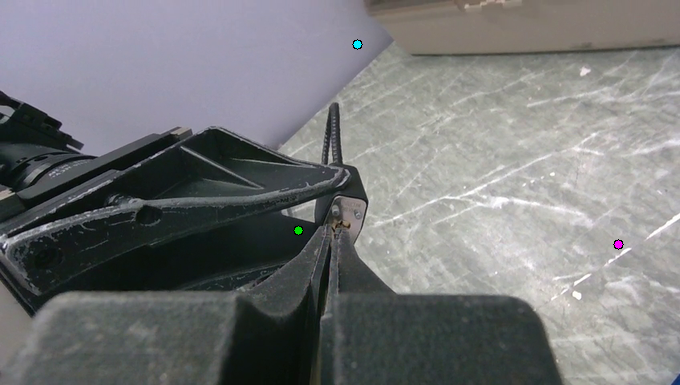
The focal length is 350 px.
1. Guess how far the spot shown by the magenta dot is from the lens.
approximately 31.1 centimetres
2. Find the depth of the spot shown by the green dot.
approximately 17.4 centimetres
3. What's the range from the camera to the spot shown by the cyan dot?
approximately 66.4 centimetres
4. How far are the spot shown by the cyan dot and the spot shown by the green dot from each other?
approximately 57.6 centimetres
